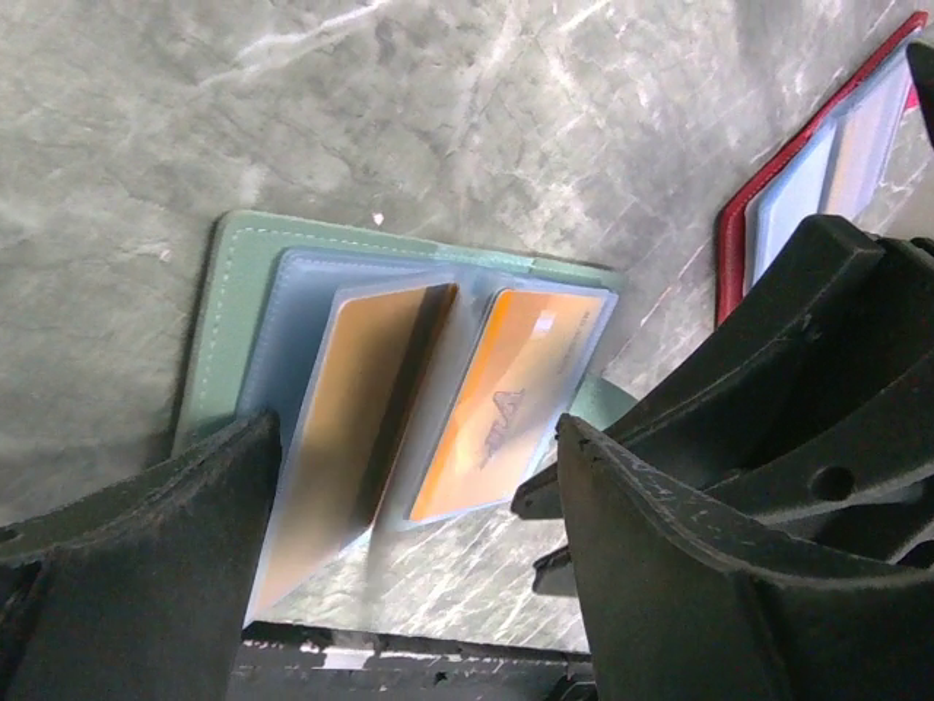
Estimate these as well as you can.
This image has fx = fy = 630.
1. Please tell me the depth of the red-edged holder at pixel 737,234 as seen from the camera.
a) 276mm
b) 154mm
a
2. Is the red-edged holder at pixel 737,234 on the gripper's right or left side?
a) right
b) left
a
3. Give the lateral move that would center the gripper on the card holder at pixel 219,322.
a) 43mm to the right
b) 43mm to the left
b
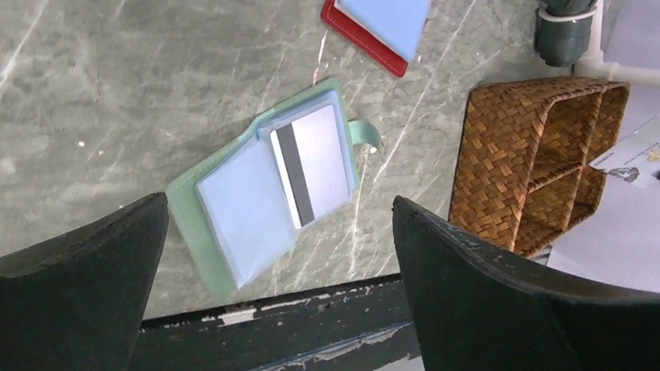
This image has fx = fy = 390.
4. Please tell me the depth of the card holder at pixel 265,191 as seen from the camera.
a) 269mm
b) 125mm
a
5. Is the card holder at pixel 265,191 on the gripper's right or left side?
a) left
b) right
a
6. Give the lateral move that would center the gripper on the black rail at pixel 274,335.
12mm to the left
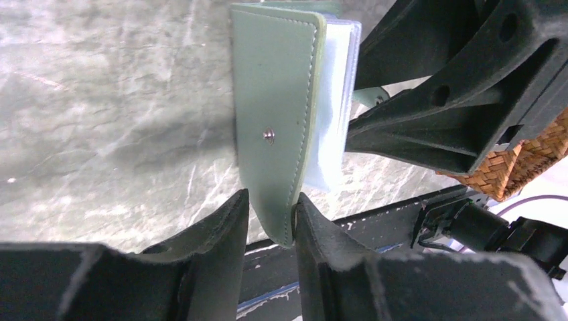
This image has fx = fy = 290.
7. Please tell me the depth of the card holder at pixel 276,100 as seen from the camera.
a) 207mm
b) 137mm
b
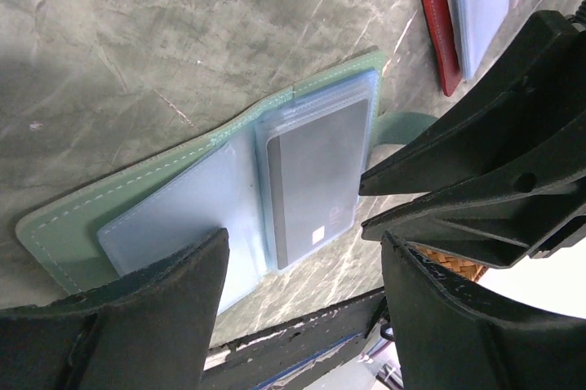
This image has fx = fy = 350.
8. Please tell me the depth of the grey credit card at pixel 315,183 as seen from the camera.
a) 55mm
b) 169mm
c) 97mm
b
